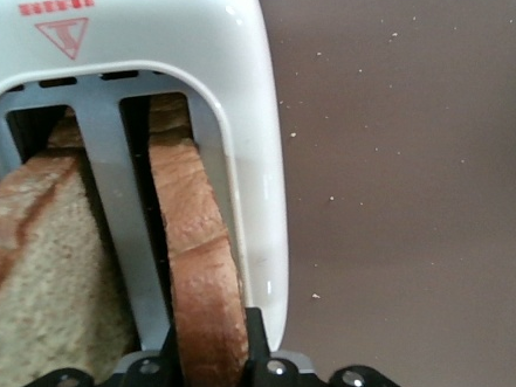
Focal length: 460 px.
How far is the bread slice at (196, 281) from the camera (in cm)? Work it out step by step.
Real size ≈ 1.9 cm
Edges: (170, 285), (237, 275)
Size in the image = √((237 - 170)² + (285 - 275)²) = 68 px
Distance = focal length × real size / size in the image = 460 × 1.9 / 68 = 12.9 cm
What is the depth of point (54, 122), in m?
0.190
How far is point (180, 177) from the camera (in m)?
0.154
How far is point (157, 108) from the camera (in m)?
0.174
